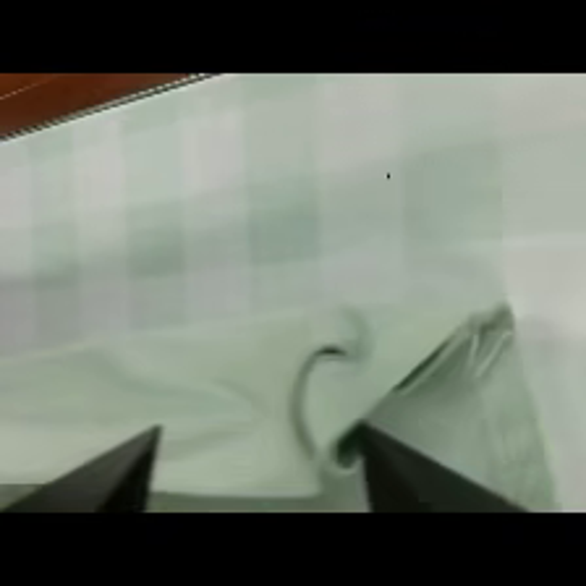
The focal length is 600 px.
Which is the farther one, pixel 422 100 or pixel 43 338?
pixel 43 338

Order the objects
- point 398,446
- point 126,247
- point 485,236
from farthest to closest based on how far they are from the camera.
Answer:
point 126,247, point 485,236, point 398,446

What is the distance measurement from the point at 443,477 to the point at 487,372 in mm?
120

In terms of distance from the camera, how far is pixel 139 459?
0.171 m

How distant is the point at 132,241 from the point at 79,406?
10.9cm

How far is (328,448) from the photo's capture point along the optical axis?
296 millimetres

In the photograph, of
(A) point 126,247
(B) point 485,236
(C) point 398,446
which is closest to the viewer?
(C) point 398,446

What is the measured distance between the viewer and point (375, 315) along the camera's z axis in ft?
0.917

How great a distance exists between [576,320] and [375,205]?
95 millimetres

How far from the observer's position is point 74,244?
364 millimetres

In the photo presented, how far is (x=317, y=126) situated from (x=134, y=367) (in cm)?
16.7

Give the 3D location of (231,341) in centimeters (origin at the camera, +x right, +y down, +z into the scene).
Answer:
(-1.2, 0.8, 31.3)

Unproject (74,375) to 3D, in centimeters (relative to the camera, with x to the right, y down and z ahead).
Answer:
(-11.2, 3.1, 37.2)

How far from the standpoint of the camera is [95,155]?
0.353 metres

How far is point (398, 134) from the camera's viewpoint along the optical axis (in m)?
0.262

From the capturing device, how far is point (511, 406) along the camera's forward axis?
9.86 inches

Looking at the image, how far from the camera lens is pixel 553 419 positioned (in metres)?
0.242

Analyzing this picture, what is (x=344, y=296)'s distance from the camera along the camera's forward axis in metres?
0.285

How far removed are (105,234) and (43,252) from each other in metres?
0.054

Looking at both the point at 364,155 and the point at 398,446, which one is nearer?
the point at 398,446

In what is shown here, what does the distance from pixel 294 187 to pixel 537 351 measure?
13.1 centimetres

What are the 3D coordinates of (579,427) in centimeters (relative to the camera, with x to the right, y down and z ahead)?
(12.7, 4.0, 23.5)

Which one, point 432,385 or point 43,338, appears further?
point 43,338
